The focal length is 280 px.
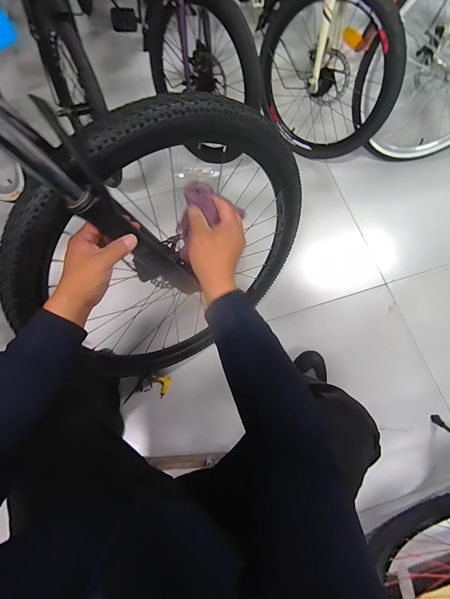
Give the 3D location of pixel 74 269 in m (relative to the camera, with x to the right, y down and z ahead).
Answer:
(-0.201, -0.040, 0.378)

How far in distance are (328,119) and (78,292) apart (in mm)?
1034

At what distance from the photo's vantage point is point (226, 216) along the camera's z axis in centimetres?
40.8

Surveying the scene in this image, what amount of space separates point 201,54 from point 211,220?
81.4 centimetres

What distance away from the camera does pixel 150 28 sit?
90.1cm

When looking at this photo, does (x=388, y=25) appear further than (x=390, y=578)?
Yes

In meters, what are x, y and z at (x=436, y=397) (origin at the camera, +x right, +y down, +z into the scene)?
(0.643, 0.299, 0.863)

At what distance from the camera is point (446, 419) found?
2.802 ft

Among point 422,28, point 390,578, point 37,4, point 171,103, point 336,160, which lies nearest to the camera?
point 171,103

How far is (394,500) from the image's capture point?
0.807 m

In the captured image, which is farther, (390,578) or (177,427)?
(177,427)

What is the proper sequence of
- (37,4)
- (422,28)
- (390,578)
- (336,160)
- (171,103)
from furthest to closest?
(336,160)
(422,28)
(37,4)
(390,578)
(171,103)

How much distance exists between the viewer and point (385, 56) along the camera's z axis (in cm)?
78.1

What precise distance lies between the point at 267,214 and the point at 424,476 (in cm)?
86.7

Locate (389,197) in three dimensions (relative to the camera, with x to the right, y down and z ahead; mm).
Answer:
(683, -424, 1176)

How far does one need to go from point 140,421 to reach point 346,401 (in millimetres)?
656

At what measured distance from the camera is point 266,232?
29.27 inches

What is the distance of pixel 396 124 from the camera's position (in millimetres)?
1020

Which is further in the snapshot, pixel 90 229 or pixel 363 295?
pixel 363 295

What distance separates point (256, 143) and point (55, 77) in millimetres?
761

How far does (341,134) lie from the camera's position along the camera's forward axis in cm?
100.6

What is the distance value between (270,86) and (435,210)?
0.787 meters

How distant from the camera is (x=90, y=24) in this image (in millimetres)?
1383
